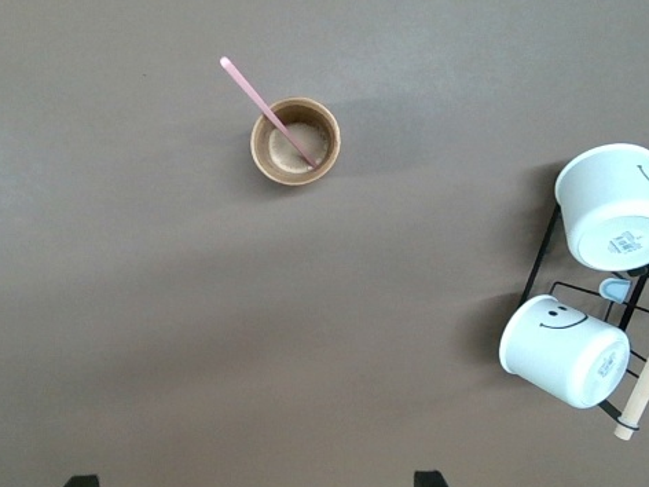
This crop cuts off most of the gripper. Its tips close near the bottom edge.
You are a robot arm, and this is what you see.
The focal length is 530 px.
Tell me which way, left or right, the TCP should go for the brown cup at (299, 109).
Right!

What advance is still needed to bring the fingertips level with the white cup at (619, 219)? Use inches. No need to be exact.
Approx. 12 in.

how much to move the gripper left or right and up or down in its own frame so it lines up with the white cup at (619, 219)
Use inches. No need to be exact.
The alignment correction needed for the white cup at (619, 219) in the end effector's frame is 12 in to the right and 3 in up.

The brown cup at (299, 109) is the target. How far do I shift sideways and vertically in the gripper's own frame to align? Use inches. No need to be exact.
To center the brown cup at (299, 109) on the tool axis, the gripper moves 1 in to the right and 7 in up.

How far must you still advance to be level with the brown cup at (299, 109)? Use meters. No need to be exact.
Close to 0.36 m.

